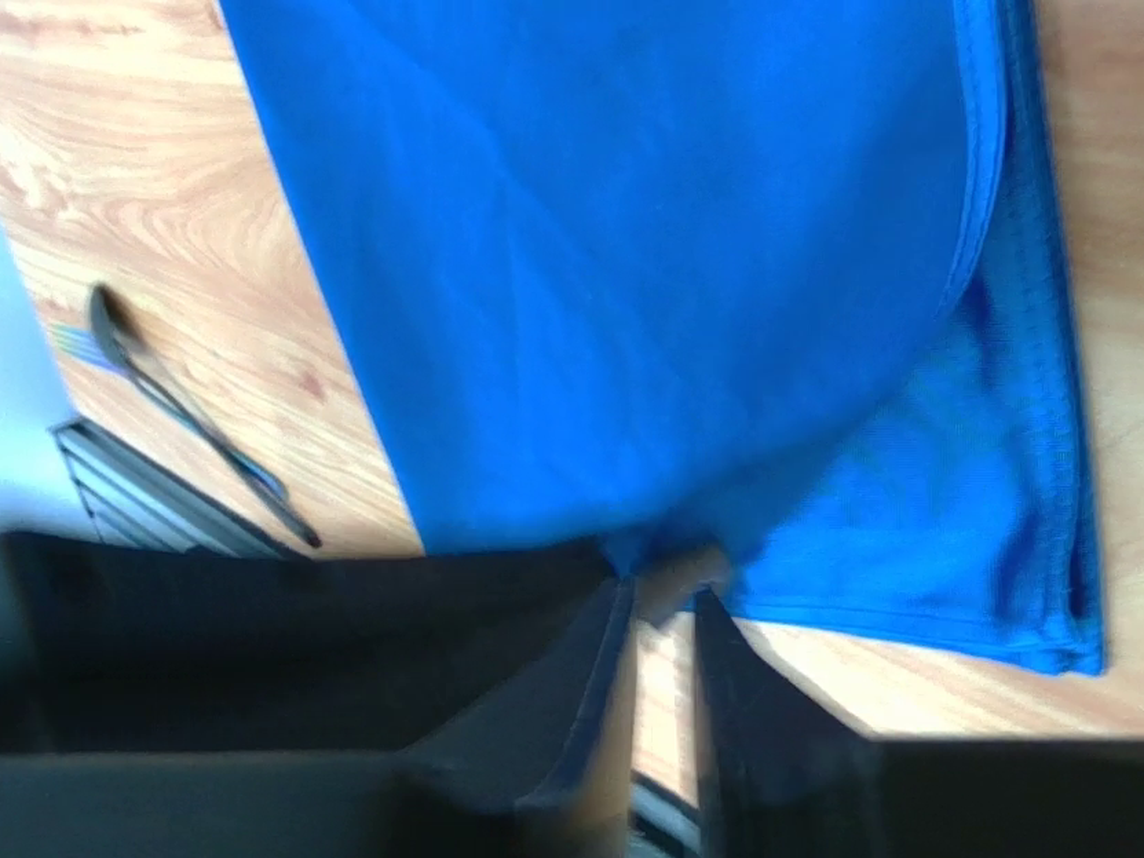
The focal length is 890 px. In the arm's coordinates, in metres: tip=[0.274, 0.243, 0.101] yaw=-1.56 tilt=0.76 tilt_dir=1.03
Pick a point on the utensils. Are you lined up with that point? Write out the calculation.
Utensils: pixel (187, 423)
Where the gripper would land if it went straight down: (893, 423)
Gap right in the image ≈ -0.412 m
Gap up in the image ≈ -0.118 m
Image right, in the arm's axes = (cos(yaw), sin(yaw)) = (cos(-1.56), sin(-1.56)) = (0.011, -1.000)
Image up, in the arm's axes = (-sin(yaw), cos(yaw)) = (1.000, 0.011)
Move = gap right × image right + gap up × image up = -0.412 × (0.011, -1.000) + (-0.118) × (1.000, 0.011) = (-0.123, 0.411) m
New position = tip + move = (0.274, 0.243) + (-0.123, 0.411) = (0.151, 0.654) m
Distance to move = √((-0.123)² + 0.411²) = 0.429 m
Lined up (within 0.02 m)? 0.429 ≥ 0.02, so no
